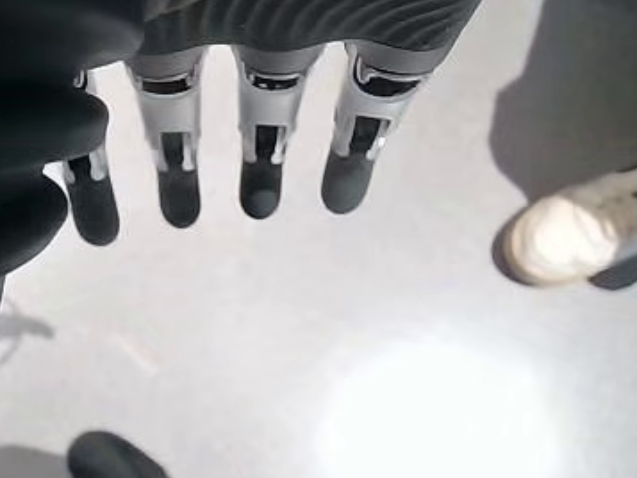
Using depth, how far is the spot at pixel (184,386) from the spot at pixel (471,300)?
33.1 cm

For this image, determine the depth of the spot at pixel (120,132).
65.1 cm

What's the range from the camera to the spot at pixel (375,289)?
63.0 cm

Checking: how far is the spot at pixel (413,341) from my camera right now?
61.6 cm

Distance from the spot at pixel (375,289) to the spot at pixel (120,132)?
35.7 cm

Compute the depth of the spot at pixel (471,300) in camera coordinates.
63.8 cm

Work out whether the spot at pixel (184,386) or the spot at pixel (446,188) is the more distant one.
The spot at pixel (446,188)

